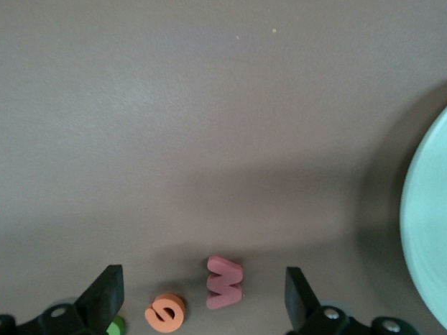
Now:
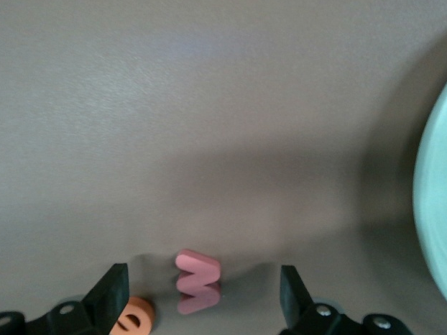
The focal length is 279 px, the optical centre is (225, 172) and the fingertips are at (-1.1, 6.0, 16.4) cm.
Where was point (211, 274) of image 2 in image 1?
[236, 276]
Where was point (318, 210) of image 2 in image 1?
[323, 220]
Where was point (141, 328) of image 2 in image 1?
[175, 320]
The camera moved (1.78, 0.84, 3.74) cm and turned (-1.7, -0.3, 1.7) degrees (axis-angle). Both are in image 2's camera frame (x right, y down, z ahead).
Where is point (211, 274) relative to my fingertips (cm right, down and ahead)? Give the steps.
Match in image 1: (236, 276)
Lens distortion: small
Corrected for the turn = (236, 276) rotated by (1.7, 0.3, -1.7) degrees = (240, 266)
Disparity in x = 240 - 211 = 29 px
Pixels from centre = 240 - 225 = 15 px
Depth = (focal length * move right - pixels from centre * move ahead) / disparity = (279 * 1.78 - 15 * 3.74) / 29 = (496.62 - 56.1) / 29 = 440.52 / 29 = 15.2 cm
Right of the camera = (x - centre x) * depth / focal length = (211 - 225) * 15.2 / 279 = -0.8 cm
Down from the camera = (y - centre y) * depth / focal length = (274 - 172) * 15.2 / 279 = 5.6 cm
Offset = (right, down, depth) - fingertips = (-0.8, 5.6, 15.2) - (-1.1, 6.0, 16.4) = (0.3, -0.4, -1.2) cm
Would closing now pinch that exact spot? yes
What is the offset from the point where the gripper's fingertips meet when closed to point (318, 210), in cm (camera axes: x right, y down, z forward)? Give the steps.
Match in image 1: (323, 220)
Lens distortion: small
Corrected for the turn = (323, 220) rotated by (1.7, 0.3, -1.7) degrees = (325, 209)
Disparity in x = 325 - 318 = 7 px, too small to triangulate
Estimated depth ~ 15.3 cm
Right of the camera = (x - centre x) * depth / focal length = (318 - 225) * 15.3 / 279 = 5.1 cm
Down from the camera = (y - centre y) * depth / focal length = (210 - 172) * 15.3 / 279 = 2.1 cm
Offset = (right, down, depth) - fingertips = (5.1, 2.1, 15.3) - (-1.1, 6.0, 16.4) = (6.2, -3.9, -1.1) cm
Would closing now pinch that exact spot? no
